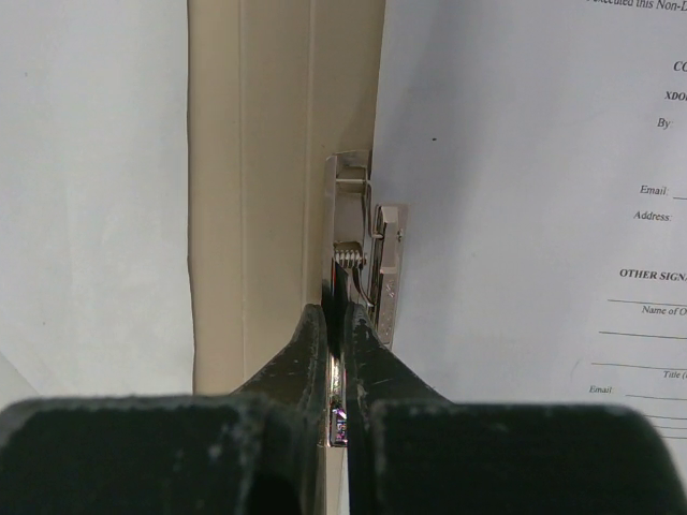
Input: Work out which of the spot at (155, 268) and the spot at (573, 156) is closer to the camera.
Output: Looks like the spot at (573, 156).
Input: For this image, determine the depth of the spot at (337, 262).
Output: Looks like 15 cm.
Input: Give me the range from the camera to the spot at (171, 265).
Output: Somewhere near 25 cm.
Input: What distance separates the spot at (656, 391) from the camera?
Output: 20 cm.
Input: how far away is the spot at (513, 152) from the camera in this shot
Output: 19 cm, roughly.
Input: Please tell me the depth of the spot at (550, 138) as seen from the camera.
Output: 19 cm or so.
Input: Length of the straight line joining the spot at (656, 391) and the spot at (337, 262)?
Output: About 16 cm, straight-line.
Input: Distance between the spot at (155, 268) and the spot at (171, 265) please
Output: About 1 cm.
